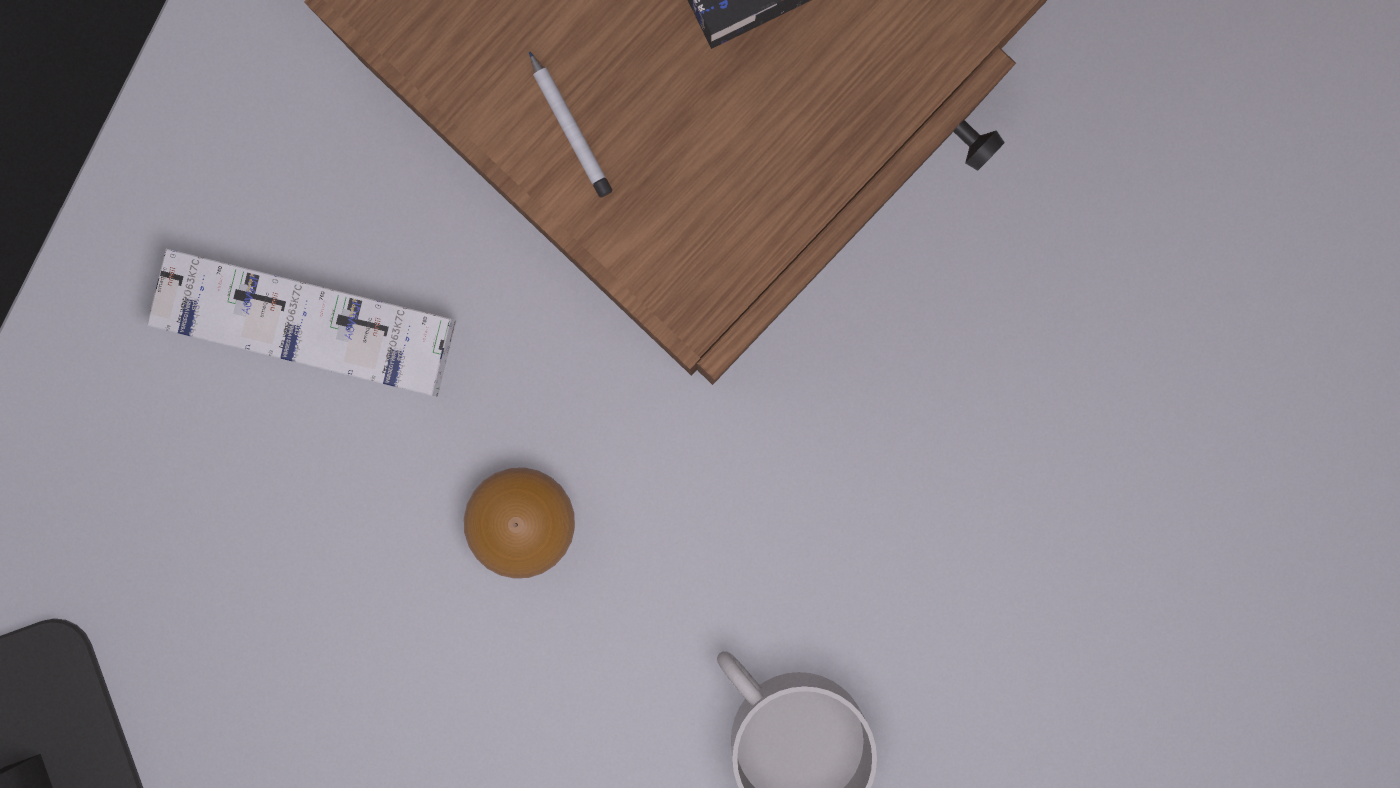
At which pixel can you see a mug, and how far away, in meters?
(798, 732), 1.794 meters

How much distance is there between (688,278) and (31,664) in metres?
0.563

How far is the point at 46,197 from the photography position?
2.638m

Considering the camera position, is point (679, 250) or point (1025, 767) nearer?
point (679, 250)

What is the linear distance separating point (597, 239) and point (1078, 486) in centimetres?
43.8

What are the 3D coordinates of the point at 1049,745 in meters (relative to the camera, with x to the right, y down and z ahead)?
(0.233, 0.234, 1.798)

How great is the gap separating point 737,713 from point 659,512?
5.62 inches

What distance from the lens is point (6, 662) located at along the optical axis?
1.788 m

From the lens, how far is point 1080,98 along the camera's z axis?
180.1cm

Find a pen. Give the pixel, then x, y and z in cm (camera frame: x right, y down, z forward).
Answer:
(570, 128), at (-7.3, -14.9, 152.1)

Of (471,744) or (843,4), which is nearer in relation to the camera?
(843,4)

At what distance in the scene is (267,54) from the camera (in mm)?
1801

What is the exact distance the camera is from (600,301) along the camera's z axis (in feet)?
5.906

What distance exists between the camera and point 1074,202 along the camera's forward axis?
1.801 meters

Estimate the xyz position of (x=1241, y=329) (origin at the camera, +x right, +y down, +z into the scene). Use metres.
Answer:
(0.361, -0.043, 1.800)

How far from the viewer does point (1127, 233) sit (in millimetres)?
1801

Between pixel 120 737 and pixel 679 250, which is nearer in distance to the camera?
pixel 679 250

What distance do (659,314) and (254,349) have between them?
0.354m

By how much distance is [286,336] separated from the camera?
176.0 cm
